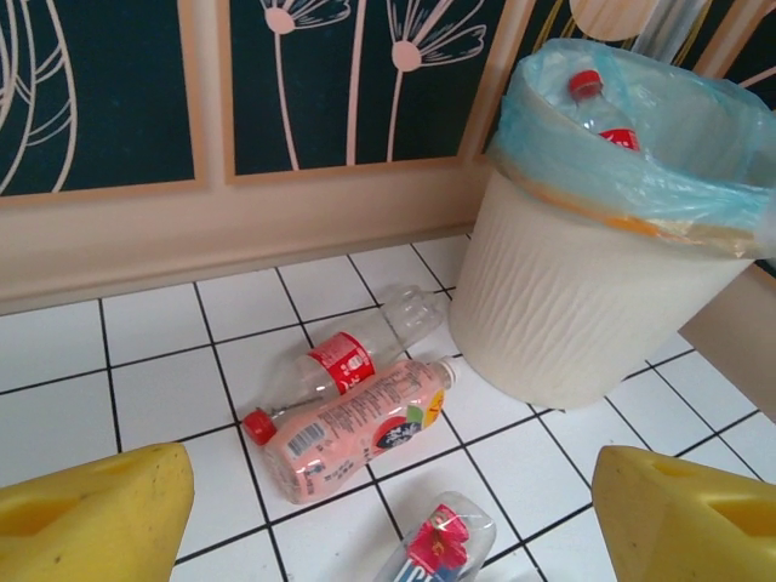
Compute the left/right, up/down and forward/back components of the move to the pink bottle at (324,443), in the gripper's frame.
Left 0.053 m, down 0.209 m, forward 0.225 m.

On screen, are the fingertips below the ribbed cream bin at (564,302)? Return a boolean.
True.

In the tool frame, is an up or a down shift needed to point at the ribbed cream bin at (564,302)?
Down.

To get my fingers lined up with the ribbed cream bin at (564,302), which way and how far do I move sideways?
Right 0.154 m.

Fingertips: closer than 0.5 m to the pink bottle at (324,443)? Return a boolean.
True

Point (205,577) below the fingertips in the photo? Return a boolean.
True.

